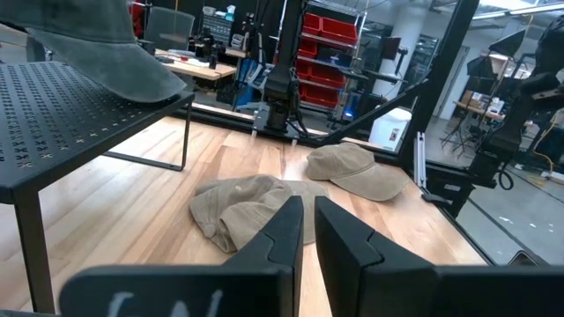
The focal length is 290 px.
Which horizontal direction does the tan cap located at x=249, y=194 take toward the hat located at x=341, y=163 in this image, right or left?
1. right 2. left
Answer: 1
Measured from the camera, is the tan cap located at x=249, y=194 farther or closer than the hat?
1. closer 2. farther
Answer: 1
